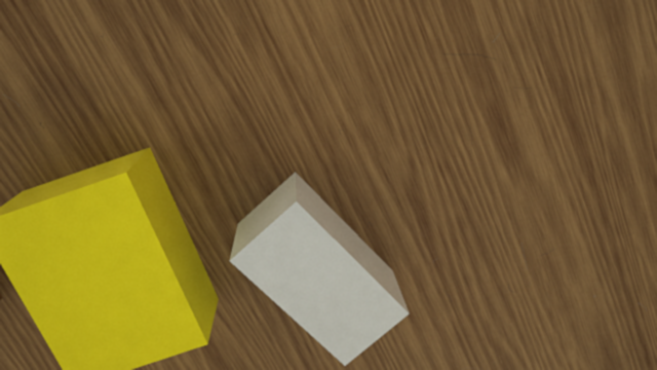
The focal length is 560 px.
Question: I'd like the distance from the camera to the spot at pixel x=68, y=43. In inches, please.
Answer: 8.3 in.

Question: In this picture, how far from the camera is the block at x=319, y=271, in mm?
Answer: 207 mm.

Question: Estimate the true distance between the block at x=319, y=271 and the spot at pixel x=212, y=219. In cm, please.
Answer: 5.6 cm.

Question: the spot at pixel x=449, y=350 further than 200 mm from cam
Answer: Yes.

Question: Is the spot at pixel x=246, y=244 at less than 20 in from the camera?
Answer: Yes.

